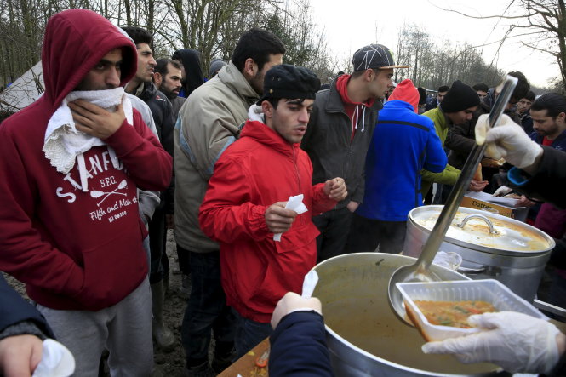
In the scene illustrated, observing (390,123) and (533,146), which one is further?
(390,123)

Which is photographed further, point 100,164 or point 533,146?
point 100,164

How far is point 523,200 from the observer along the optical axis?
9.60 ft

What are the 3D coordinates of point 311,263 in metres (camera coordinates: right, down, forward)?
(0.17, 0.44, 1.94)

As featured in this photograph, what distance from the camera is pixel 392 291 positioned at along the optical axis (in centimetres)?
127

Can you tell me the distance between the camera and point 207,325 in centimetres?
239

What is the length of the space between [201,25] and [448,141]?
30.1 ft

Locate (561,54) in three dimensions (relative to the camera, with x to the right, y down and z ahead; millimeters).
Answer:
(4162, -1998, 4969)

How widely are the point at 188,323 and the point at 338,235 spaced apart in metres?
1.64

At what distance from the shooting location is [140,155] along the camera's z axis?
1697 mm

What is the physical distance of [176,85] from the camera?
4109 millimetres

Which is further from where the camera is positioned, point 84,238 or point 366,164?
point 366,164

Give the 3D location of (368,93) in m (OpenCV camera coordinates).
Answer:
(0.79, -0.88, 3.06)

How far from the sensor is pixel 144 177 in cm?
176

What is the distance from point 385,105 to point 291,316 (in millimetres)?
3165

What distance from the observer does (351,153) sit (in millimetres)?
3152

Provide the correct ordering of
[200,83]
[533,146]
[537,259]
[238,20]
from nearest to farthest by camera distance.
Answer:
[533,146], [537,259], [200,83], [238,20]

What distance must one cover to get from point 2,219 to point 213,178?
910 mm

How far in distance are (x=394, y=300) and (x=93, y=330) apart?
1445 mm

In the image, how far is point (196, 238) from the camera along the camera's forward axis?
7.75ft

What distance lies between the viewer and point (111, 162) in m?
1.66

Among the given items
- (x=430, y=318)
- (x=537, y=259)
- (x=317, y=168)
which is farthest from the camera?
(x=317, y=168)

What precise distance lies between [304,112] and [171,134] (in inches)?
71.8
